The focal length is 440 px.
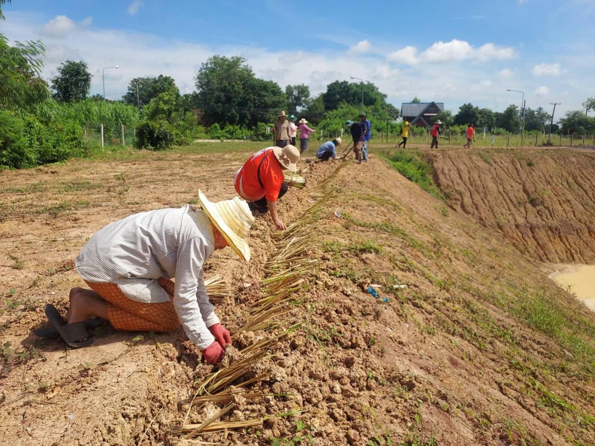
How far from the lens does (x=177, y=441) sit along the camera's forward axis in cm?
236

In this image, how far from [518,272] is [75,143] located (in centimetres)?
1458

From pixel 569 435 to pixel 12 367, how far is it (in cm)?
406

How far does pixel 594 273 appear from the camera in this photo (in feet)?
57.5

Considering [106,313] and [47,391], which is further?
[106,313]

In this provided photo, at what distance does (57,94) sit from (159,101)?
58.1 feet

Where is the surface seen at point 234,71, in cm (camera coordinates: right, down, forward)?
(-762, -1835, 5347)

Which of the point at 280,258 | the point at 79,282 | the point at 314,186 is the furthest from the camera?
the point at 314,186

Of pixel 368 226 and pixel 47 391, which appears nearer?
pixel 47 391

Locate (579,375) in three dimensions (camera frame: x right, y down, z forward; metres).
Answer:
(3.08, 1.66, 4.82)

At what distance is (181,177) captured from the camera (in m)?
11.7

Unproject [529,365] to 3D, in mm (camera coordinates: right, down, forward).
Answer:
(2316, 1426, 4410)

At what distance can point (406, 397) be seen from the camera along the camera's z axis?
2.86 metres

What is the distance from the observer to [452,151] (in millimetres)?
21938

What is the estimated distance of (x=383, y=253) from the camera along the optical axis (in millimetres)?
5289

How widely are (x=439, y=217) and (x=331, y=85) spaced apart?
48.6 m

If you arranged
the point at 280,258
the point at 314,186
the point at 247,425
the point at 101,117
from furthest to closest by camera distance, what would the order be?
the point at 101,117 > the point at 314,186 > the point at 280,258 > the point at 247,425

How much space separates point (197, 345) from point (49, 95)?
39.2ft

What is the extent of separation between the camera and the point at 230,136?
39.6m

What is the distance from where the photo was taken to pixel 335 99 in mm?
58281

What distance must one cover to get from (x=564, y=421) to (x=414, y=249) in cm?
304

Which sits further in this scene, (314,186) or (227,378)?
(314,186)

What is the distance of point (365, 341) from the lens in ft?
11.0
